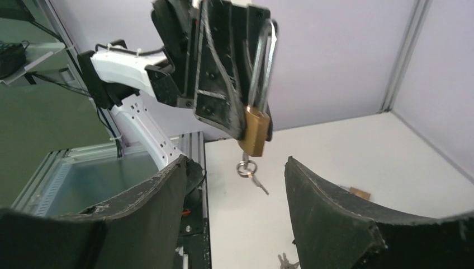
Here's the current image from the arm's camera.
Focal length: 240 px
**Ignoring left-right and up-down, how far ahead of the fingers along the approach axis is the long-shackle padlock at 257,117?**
2.0 cm.

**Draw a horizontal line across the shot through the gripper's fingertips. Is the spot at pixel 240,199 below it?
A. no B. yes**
B.

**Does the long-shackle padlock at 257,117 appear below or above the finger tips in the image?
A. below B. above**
B.

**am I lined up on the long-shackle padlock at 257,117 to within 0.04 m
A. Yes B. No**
A.

